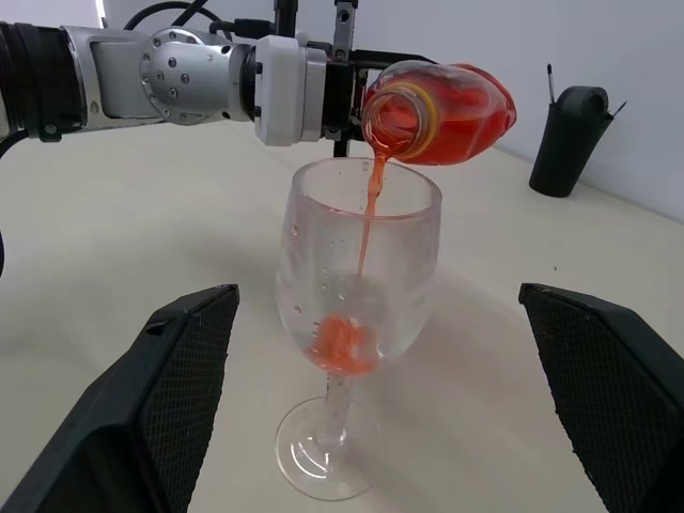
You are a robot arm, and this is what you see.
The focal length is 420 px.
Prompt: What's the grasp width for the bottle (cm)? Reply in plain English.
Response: Somewhere near 4.6 centimeters.

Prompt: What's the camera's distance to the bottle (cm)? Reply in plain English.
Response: The depth is 18.5 centimeters.

